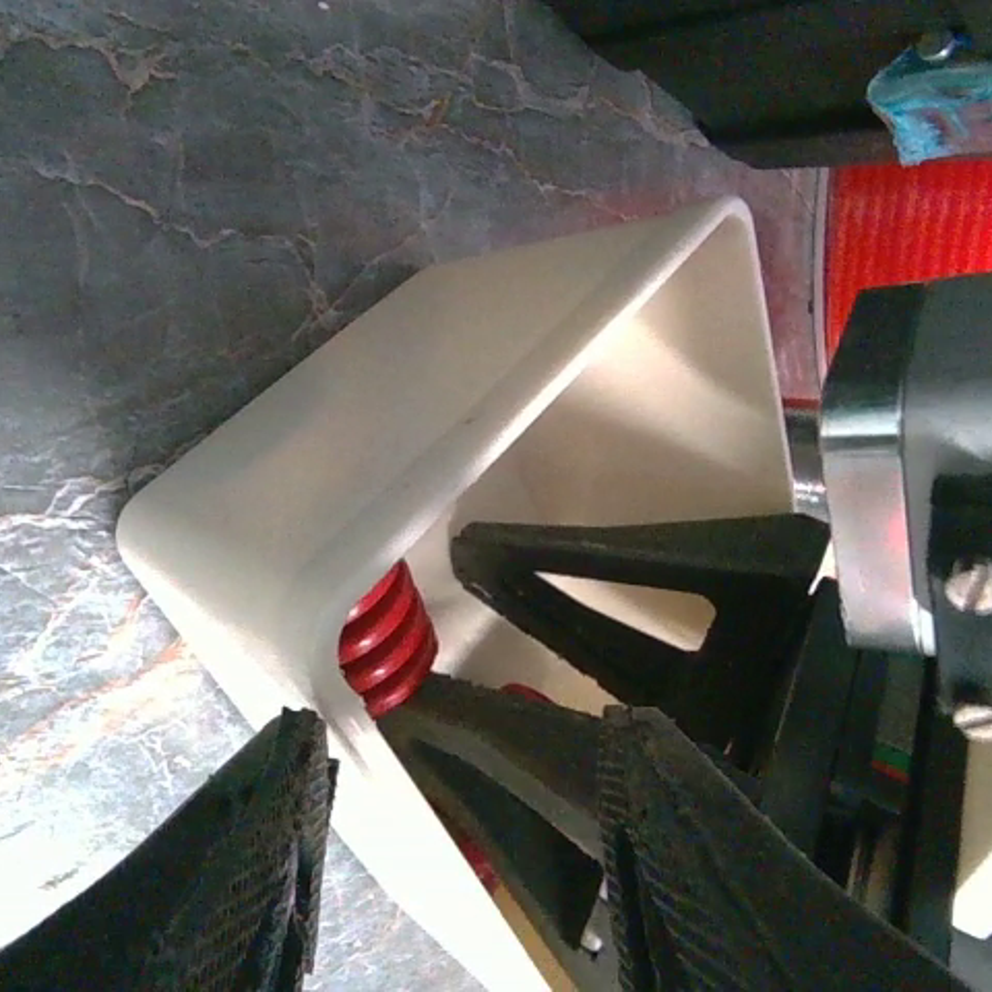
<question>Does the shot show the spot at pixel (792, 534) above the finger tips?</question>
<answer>Yes.</answer>
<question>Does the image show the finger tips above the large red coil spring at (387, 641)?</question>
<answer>No.</answer>
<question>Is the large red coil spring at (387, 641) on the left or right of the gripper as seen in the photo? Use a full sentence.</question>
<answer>Relative to the end effector, the large red coil spring at (387, 641) falls on the left.</answer>
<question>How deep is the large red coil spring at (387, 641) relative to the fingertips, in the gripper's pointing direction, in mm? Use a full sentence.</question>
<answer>The remaining forward travel before the fingers are even with the large red coil spring at (387, 641) is 43 millimetres.</answer>
